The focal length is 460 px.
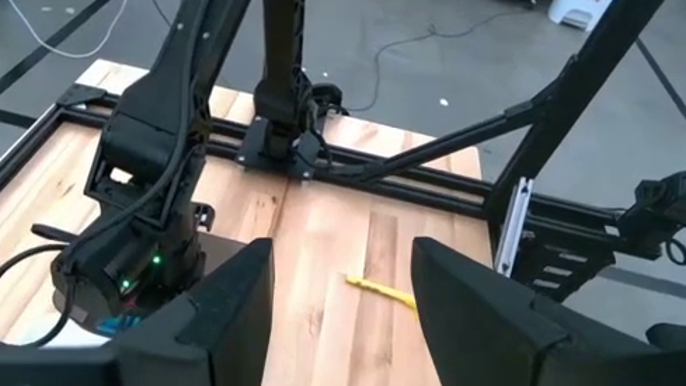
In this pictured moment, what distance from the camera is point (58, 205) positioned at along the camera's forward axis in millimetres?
608

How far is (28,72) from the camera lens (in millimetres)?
2021

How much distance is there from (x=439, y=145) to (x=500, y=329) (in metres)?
0.62

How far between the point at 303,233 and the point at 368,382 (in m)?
0.22

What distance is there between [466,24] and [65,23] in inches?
102.26

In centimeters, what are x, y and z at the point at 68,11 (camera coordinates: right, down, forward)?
(-156.0, -102.7, 241.5)

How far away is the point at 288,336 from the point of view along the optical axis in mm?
559

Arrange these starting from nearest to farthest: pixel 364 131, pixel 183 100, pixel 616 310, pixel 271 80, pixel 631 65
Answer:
pixel 183 100 < pixel 271 80 < pixel 364 131 < pixel 616 310 < pixel 631 65

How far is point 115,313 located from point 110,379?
1.148 feet

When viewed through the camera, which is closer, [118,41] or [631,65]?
[118,41]

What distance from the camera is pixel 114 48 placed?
2265mm

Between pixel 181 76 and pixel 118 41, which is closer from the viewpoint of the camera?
pixel 181 76

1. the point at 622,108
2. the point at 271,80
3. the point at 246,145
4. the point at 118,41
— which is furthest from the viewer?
the point at 622,108

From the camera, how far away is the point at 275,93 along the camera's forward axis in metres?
0.64

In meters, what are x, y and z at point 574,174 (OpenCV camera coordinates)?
(1.146, -0.092, 2.352)

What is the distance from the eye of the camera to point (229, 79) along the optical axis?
7.569ft

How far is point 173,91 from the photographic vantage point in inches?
13.35

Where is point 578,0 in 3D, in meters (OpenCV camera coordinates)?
(1.747, -1.434, 3.479)

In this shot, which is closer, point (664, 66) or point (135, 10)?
point (135, 10)

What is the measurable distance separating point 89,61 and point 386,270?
2156 mm

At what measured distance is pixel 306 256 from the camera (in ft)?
2.11

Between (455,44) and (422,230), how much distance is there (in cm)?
262.9

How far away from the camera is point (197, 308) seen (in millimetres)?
68
